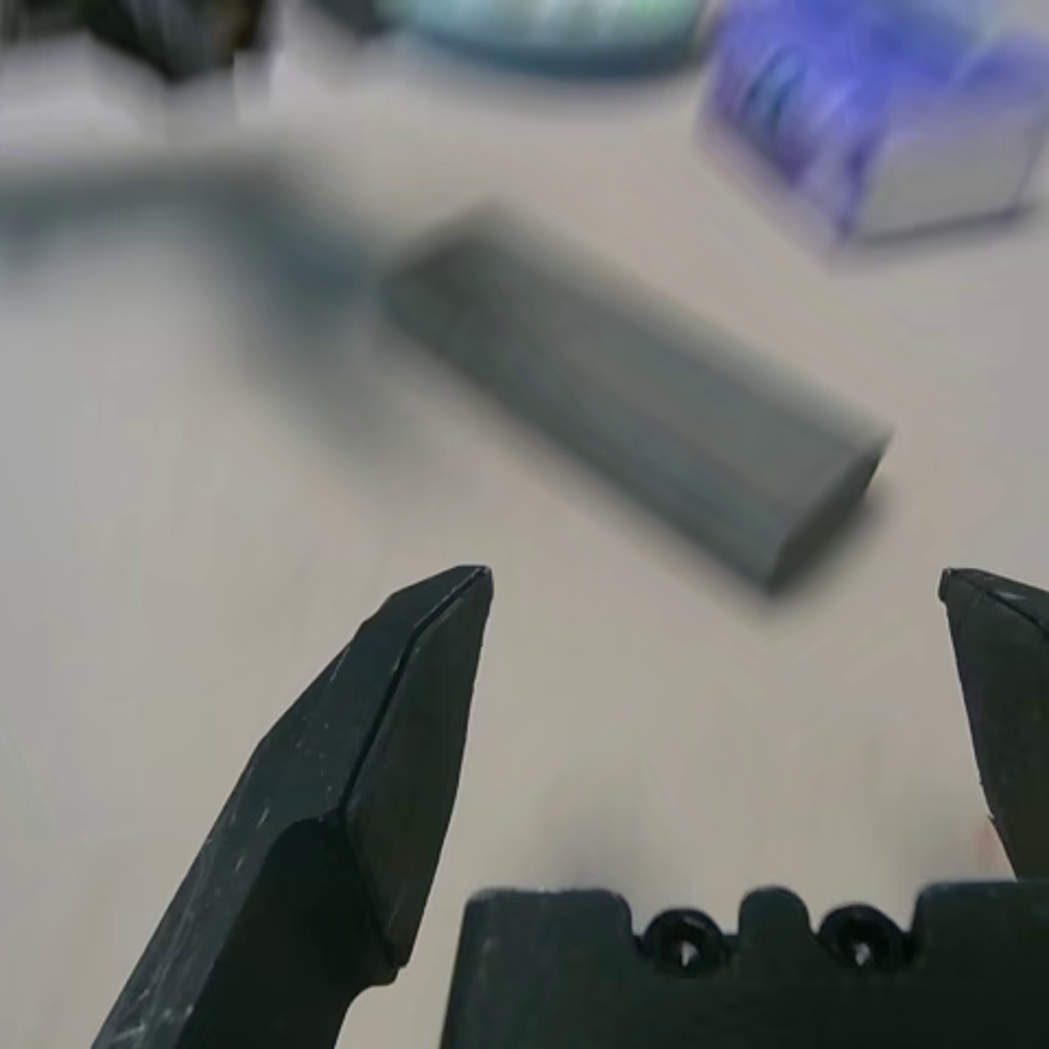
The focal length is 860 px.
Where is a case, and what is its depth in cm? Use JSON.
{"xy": [634, 394], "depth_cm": 22.9}
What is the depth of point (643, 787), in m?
0.185
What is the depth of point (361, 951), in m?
0.084
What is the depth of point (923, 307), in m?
0.321
